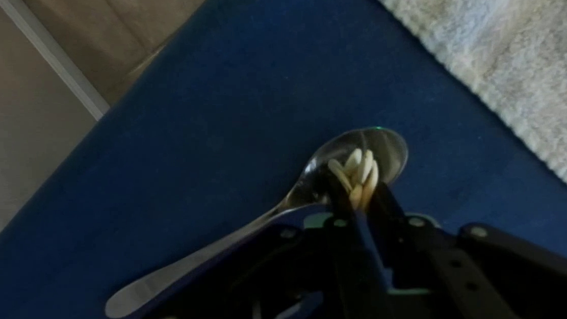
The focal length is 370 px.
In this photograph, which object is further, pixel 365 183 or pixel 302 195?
pixel 302 195

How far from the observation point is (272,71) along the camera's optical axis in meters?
0.181

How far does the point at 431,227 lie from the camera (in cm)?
12.4

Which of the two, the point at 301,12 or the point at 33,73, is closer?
the point at 301,12

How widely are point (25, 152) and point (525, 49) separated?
2.611 ft

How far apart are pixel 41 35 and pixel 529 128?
3.763ft

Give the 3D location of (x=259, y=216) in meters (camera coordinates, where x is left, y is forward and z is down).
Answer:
(0.012, 0.192, 0.029)

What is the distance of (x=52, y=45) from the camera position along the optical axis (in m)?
1.009

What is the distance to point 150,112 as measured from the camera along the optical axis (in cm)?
18.6

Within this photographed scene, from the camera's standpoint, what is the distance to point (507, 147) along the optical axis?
7.24 inches

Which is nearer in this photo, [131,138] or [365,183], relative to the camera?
[365,183]

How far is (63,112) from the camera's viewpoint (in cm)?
88.7

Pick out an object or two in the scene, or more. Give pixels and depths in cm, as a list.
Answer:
- pale cloth (534,66): 17.5 cm
- silver spoon (217,247): 19.3 cm
- blue bench (217,117): 18.5 cm

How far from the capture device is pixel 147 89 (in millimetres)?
186

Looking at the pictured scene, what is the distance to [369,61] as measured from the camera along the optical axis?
0.179 m

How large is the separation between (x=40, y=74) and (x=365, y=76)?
37.58 inches

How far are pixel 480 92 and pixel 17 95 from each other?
0.884m

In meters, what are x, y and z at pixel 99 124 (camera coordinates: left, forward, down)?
(0.093, 0.191, -0.018)
